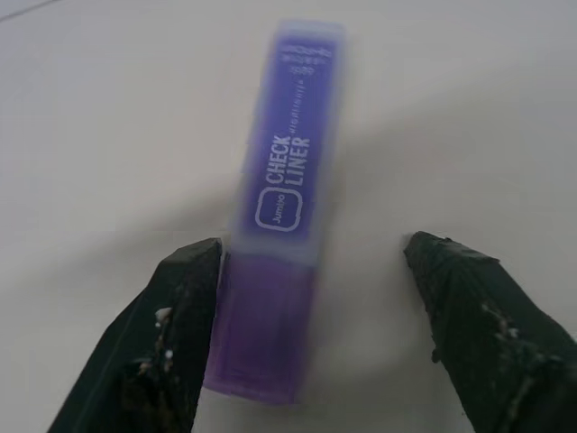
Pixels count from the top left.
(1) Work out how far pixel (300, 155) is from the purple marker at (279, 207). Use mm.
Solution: It comes to 17 mm.
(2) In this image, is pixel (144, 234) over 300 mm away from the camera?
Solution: nope
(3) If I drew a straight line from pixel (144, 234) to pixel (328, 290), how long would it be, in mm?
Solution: I get 63 mm.
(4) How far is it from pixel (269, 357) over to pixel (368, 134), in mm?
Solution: Roughly 77 mm.
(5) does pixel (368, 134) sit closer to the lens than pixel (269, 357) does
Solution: nope
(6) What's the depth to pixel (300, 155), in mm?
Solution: 109 mm.
